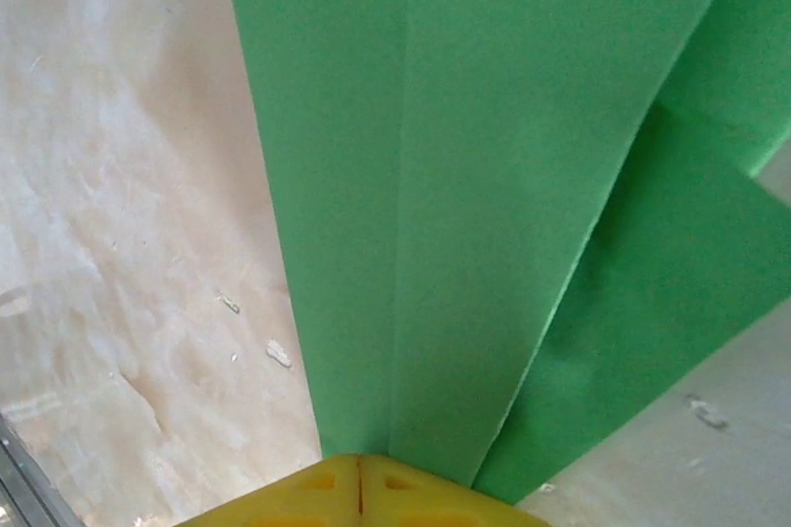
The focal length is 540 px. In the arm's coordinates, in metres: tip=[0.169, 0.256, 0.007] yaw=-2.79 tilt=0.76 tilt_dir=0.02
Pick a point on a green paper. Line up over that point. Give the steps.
Green paper: pixel (687, 261)
Going straight down, the gripper lands at: (368, 477)
Error right in the image ≈ 0.044 m
Error up in the image ≈ 0.045 m
Image right, in the arm's axes = (cos(yaw), sin(yaw)) = (cos(-2.79), sin(-2.79)) = (-0.939, -0.344)
Image up, in the arm's axes = (-sin(yaw), cos(yaw)) = (0.344, -0.939)
Move = error right × image right + error up × image up = 0.044 × (-0.939, -0.344) + 0.045 × (0.344, -0.939) = (-0.026, -0.057) m
Goal = tip + move = (0.169, 0.256) + (-0.026, -0.057) = (0.143, 0.199) m
Length of the move = √((-0.026)² + (-0.057)²) = 0.063 m
Already lined up (within 0.02 m)? 0.063 ≥ 0.02, so no
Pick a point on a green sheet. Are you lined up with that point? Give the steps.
Green sheet: pixel (451, 99)
Going straight down, the gripper lands at: (368, 477)
Error right in the image ≈ 0.015 m
Error up in the image ≈ 0.063 m
Image right, in the arm's axes = (cos(yaw), sin(yaw)) = (cos(-2.79), sin(-2.79)) = (-0.939, -0.344)
Image up, in the arm's axes = (-sin(yaw), cos(yaw)) = (0.344, -0.939)
Move = error right × image right + error up × image up = 0.015 × (-0.939, -0.344) + 0.063 × (0.344, -0.939) = (0.008, -0.064) m
Goal = tip + move = (0.169, 0.256) + (0.008, -0.064) = (0.177, 0.192) m
Length of the move = √(0.008² + (-0.064)²) = 0.064 m
Lined up (within 0.02 m)? 0.064 ≥ 0.02, so no
